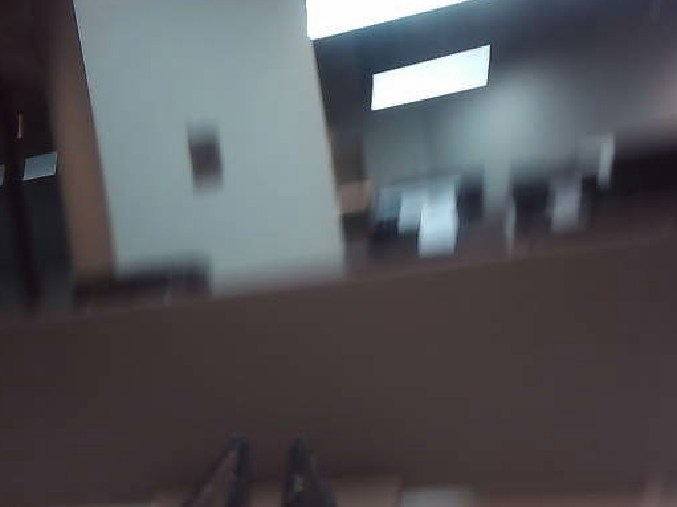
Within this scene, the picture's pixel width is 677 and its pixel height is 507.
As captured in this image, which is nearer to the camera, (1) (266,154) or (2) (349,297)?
(2) (349,297)

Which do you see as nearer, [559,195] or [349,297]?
[349,297]

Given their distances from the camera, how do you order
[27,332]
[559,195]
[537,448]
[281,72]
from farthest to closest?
1. [559,195]
2. [281,72]
3. [27,332]
4. [537,448]

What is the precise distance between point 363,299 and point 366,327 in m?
0.039

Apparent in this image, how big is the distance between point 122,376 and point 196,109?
948mm

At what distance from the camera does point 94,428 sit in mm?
959

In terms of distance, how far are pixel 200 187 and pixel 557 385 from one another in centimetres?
118.3

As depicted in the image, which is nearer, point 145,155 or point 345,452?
point 345,452

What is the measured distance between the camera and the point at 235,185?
5.508 ft

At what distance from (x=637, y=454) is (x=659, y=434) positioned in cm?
3.6

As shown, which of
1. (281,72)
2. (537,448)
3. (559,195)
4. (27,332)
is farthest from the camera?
(559,195)

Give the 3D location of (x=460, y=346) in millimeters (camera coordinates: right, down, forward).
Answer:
(163, 124, 815)

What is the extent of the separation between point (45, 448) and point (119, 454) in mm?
136

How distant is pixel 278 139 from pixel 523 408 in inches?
41.91

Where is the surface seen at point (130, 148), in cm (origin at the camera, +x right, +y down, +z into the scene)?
(-60.2, -30.3, 172.6)

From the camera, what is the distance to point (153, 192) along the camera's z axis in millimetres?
1728

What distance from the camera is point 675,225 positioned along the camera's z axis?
74.7 cm

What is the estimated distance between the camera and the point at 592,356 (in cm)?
78.0

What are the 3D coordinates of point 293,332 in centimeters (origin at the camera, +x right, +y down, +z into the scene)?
(-6.5, 11.4, 86.7)

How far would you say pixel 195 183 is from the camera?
66.90 inches

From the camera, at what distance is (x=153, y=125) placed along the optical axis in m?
1.703

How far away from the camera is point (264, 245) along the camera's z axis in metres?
1.682

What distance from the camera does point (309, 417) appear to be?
0.872 meters
